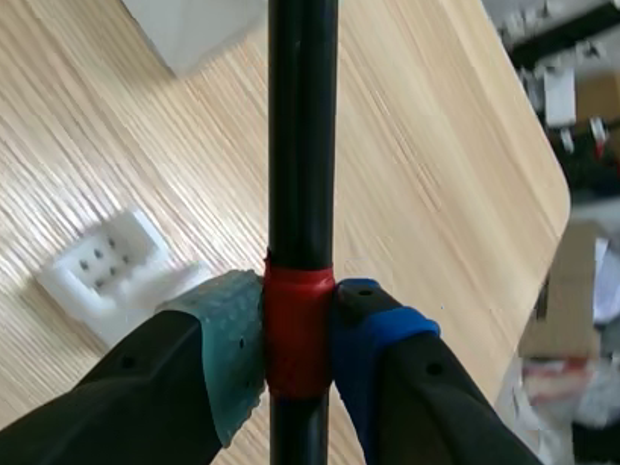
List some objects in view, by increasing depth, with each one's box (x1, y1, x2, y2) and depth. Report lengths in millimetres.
- white power strip: [38, 211, 211, 347], 244 mm
- cardboard box: [518, 223, 603, 359], 1638 mm

